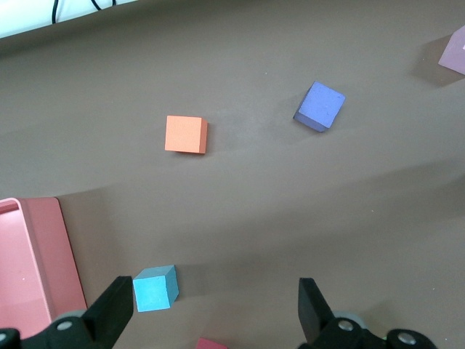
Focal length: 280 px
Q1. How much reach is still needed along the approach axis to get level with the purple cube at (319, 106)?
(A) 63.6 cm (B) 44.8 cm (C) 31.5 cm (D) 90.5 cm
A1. (C)

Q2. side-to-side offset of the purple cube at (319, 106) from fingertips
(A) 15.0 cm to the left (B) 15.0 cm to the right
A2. (B)

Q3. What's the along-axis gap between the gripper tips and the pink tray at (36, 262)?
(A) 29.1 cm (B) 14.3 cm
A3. (A)

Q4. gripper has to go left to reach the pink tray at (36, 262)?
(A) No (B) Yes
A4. (B)

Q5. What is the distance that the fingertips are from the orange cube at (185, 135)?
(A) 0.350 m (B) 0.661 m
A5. (A)

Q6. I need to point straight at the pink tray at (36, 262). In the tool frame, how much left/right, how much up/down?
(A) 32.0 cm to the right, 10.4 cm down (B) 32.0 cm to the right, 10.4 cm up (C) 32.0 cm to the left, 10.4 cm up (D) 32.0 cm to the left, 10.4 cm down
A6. (D)

